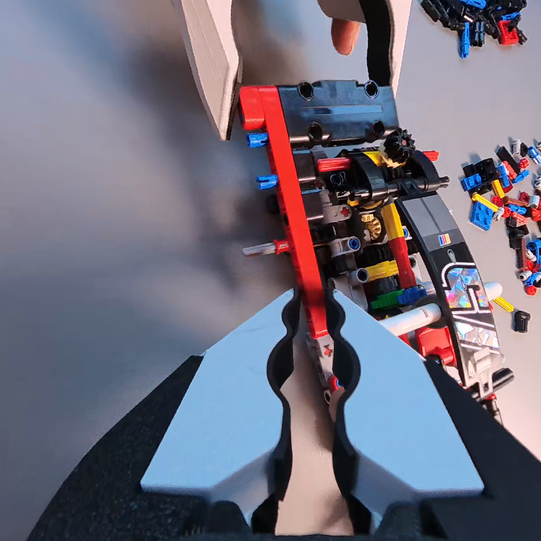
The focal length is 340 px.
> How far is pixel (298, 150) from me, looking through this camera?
Seen from the camera, pixel (298, 150) lies at a depth of 15.2 cm.
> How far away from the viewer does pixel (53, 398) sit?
Along the camera's viewing axis, pixel (53, 398) is 14.6 cm out.
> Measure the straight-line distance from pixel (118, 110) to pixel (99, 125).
As the crow flies, pixel (118, 110) to pixel (99, 125) is 1.2 cm.
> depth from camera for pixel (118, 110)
Measured from the camera, pixel (118, 110) is 17.9 cm away.
